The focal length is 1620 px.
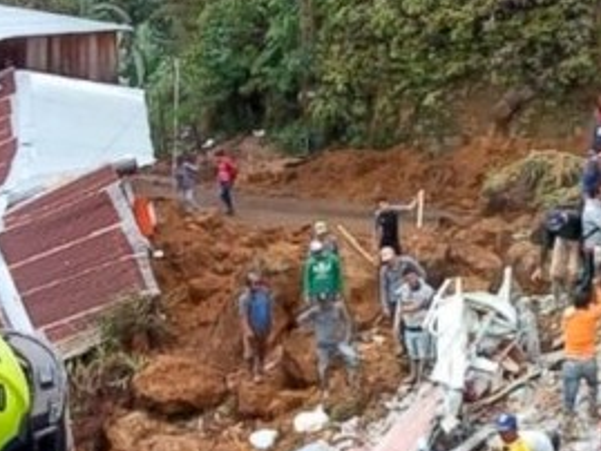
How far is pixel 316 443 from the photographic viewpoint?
48.8 ft

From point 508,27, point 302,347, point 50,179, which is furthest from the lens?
point 508,27

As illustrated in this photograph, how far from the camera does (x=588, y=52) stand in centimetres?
2244

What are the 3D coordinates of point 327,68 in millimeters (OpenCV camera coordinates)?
(420, -2445, 25296)

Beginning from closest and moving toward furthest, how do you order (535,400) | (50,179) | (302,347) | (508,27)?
(535,400), (302,347), (50,179), (508,27)

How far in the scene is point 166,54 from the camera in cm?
3117

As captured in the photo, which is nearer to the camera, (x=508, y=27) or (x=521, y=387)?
(x=521, y=387)

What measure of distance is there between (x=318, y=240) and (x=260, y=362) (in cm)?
170

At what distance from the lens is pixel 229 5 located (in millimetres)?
27395

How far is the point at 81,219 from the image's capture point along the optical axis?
1880cm

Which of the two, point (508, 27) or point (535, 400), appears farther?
point (508, 27)

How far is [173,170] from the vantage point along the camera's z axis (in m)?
26.0

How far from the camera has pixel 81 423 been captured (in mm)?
17048

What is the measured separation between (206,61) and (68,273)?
9.82m

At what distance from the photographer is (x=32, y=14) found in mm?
22874

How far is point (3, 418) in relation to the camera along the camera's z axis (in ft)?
8.19

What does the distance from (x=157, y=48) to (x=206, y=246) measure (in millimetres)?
12611

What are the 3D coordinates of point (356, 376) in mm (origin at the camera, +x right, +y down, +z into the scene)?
(527, 1427, 15327)

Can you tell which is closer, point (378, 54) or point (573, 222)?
point (573, 222)

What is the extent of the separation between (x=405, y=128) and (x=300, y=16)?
9.66 feet

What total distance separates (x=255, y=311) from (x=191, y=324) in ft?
7.94

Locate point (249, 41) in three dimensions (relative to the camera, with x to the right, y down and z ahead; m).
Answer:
(-0.84, -3.06, 27.19)

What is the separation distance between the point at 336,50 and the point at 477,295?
430 inches
